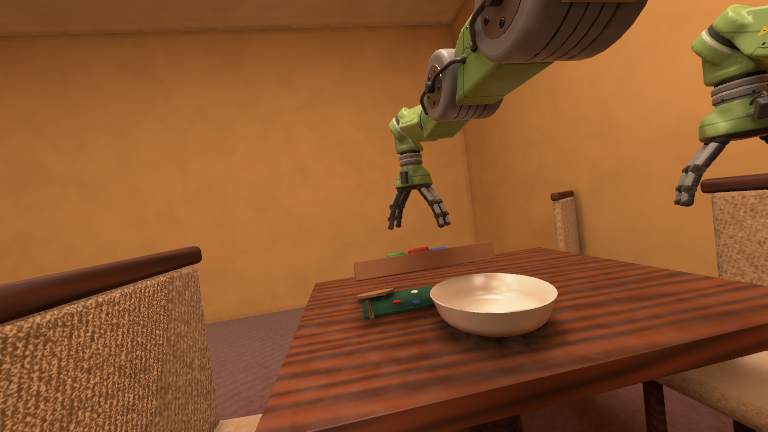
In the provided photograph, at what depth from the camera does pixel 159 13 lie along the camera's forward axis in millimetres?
2711

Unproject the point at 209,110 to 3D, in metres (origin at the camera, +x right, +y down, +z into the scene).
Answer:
(-1.953, -1.181, 3.037)

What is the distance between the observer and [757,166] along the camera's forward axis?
3.540 feet

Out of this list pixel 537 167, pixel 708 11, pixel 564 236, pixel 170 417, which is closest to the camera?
pixel 170 417

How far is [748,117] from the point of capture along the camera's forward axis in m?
0.413

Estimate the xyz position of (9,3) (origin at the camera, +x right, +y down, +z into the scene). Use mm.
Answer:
(-3313, -1880, 2400)

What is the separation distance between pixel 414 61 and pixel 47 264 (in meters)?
4.609

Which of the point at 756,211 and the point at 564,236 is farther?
the point at 564,236

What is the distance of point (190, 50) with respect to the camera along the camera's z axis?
3.003m

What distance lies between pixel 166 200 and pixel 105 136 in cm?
89.3

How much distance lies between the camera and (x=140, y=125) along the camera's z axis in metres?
2.937

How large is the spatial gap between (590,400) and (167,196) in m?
3.923

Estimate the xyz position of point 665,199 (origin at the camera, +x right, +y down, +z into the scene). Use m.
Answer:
(1.452, -0.085, 1.400)

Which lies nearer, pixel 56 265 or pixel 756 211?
pixel 756 211

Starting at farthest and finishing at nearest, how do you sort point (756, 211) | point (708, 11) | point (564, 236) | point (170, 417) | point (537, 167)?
point (537, 167)
point (564, 236)
point (708, 11)
point (756, 211)
point (170, 417)

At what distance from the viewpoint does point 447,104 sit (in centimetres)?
36.9

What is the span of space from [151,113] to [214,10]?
1279 mm

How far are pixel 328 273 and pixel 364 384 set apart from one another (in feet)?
9.483

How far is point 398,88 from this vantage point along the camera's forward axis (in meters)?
3.350

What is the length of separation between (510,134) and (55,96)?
4637 mm

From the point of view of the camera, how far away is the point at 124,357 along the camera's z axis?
1.634 feet

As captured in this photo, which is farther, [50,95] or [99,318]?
[50,95]

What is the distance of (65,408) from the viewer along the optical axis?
0.398m
